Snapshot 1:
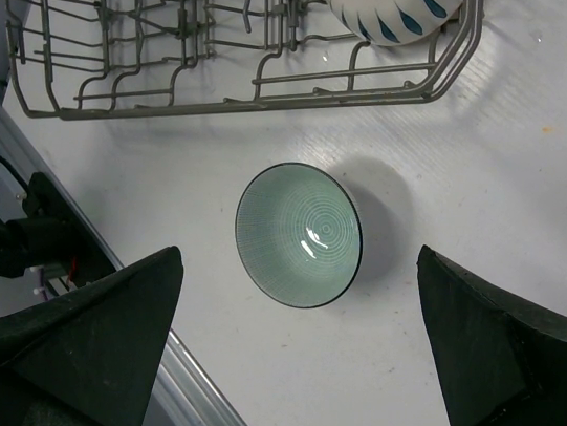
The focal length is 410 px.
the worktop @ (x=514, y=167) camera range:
28 cm
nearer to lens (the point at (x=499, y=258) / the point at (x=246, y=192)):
the point at (x=499, y=258)
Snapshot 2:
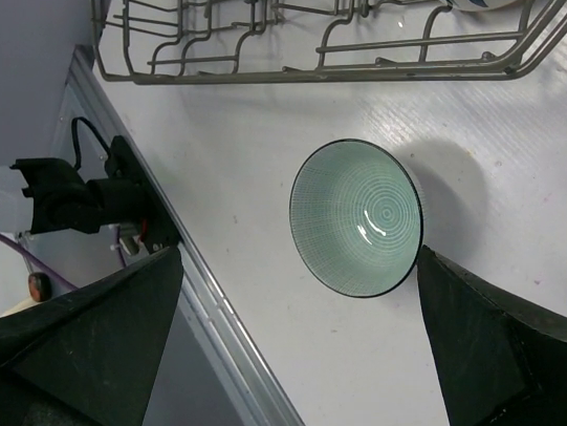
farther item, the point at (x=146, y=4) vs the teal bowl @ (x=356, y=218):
the point at (x=146, y=4)
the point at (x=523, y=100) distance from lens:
25 cm
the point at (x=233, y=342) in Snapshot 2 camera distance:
50 cm
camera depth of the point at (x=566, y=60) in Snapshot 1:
25 cm
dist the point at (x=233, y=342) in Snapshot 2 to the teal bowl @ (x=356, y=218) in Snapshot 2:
25 cm
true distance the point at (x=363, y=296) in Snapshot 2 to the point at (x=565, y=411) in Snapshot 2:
23 cm
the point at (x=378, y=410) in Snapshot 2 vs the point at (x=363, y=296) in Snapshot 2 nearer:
the point at (x=363, y=296) in Snapshot 2
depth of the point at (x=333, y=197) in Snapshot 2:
33 cm
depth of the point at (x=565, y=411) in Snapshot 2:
6 cm
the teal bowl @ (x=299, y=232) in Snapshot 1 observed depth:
36 cm
